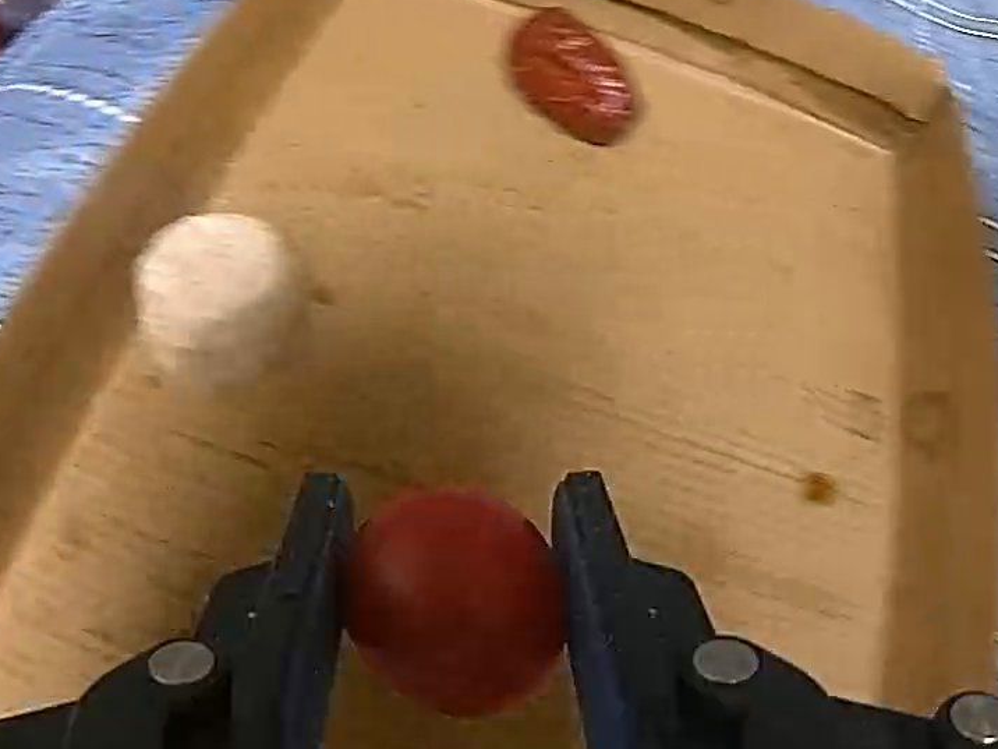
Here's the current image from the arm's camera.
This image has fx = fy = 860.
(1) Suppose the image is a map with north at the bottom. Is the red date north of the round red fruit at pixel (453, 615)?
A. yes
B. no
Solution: B.
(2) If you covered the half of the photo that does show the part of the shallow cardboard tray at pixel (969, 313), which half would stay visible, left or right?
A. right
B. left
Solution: B.
